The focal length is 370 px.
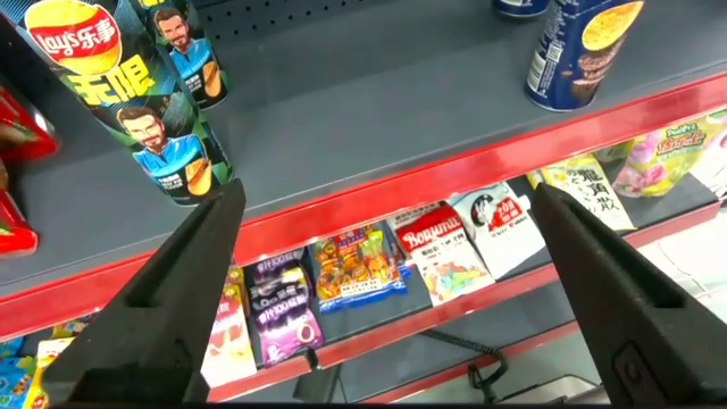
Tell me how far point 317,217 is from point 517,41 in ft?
1.040

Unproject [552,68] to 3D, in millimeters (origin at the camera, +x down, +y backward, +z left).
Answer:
(-128, -335, -171)

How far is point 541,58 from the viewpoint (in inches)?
13.37

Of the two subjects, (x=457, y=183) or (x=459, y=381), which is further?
(x=459, y=381)

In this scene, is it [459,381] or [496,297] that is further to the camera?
[459,381]

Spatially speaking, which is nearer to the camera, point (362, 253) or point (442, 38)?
point (442, 38)

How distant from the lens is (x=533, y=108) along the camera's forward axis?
36.7 cm

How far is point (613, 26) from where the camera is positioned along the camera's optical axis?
0.294m

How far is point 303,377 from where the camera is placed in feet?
3.184

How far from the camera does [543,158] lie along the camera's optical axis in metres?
0.364

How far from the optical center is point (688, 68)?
0.376 metres

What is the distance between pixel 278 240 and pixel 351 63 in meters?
0.238

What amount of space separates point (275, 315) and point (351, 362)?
433 millimetres

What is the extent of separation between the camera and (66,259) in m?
0.324

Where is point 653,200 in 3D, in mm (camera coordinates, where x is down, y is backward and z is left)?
(-22, -777, -610)

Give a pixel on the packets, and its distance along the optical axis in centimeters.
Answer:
[437, 245], 71.0 centimeters

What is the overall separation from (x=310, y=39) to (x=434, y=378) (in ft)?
2.983

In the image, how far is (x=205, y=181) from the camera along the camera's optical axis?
1.055ft
